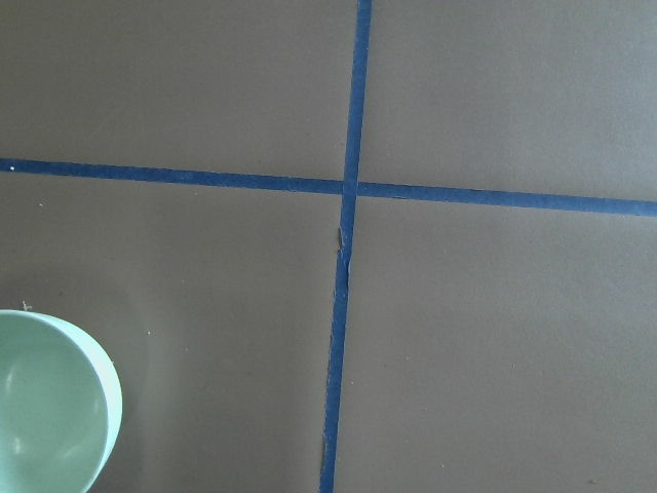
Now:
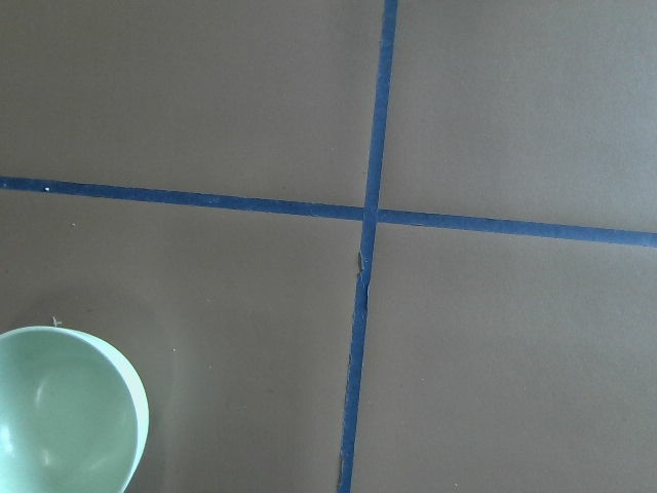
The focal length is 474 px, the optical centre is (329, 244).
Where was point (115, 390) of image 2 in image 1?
[88, 376]
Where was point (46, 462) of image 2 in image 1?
[17, 450]
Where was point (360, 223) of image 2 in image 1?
[340, 197]
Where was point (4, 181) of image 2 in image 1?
out of view
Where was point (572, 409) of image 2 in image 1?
[562, 386]
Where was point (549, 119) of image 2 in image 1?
[536, 83]
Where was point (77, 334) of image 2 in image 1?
[45, 318]
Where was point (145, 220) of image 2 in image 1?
[114, 198]
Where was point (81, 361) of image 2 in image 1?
[52, 346]
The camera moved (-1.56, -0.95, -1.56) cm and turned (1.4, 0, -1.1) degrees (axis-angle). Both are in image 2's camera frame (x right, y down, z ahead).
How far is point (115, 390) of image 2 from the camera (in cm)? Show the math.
Same point in image 1: (88, 376)
Lens distortion: small
Without the rotation = (88, 376) rotated by (-1.4, 0, 1.1) degrees = (84, 384)
Parallax in x = 84 - 115 = -31 px
Pixels from centre = 84 - 329 = -245 px
Depth = (focal length * move right - pixels from centre * move ahead) / parallax = (474 * (-1.56) - (-245) * (-1.56)) / (-31) = (-739.44 - 382.2) / (-31) = -1121.64 / (-31) = 36.2 cm
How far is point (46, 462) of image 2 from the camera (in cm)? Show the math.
Same point in image 1: (17, 450)
Lens distortion: small
Without the rotation = (17, 450) rotated by (-1.4, 0, 1.1) degrees = (10, 458)
Parallax in x = 10 - 46 = -36 px
Pixels from centre = 10 - 329 = -319 px
Depth = (focal length * move right - pixels from centre * move ahead) / parallax = (474 * (-1.56) - (-319) * (-1.56)) / (-36) = (-739.44 - 497.64) / (-36) = -1237.08 / (-36) = 34.4 cm
